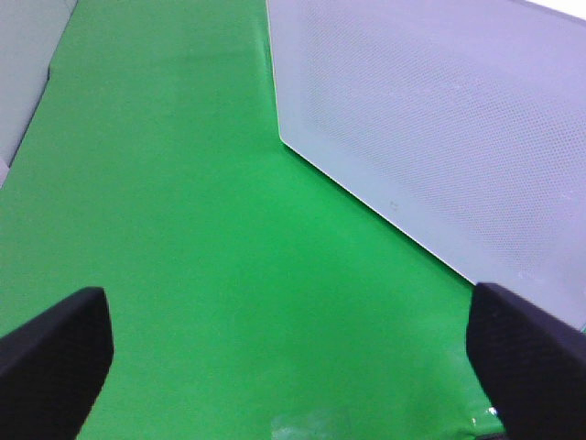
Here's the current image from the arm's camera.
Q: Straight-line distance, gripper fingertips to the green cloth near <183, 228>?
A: Close to 38.1 cm.
